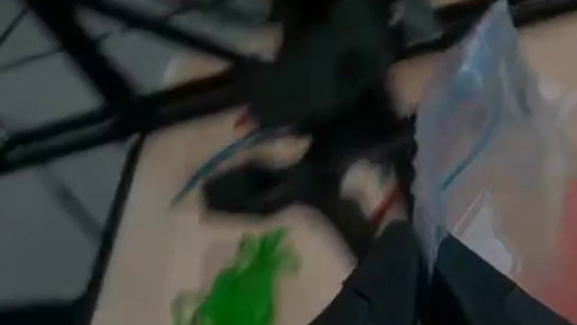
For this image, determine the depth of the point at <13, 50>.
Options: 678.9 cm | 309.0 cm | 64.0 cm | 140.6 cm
309.0 cm
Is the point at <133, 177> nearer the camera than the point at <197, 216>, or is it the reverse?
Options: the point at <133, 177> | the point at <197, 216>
the point at <197, 216>
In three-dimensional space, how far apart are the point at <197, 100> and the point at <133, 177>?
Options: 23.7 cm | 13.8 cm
13.8 cm
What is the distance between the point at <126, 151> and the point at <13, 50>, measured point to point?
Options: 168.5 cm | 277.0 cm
277.0 cm
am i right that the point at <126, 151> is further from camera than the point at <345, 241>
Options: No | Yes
Yes
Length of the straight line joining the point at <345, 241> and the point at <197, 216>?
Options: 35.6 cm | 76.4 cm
35.6 cm
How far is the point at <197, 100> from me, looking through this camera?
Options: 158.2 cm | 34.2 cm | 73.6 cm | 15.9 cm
73.6 cm
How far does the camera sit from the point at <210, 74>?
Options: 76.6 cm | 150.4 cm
76.6 cm
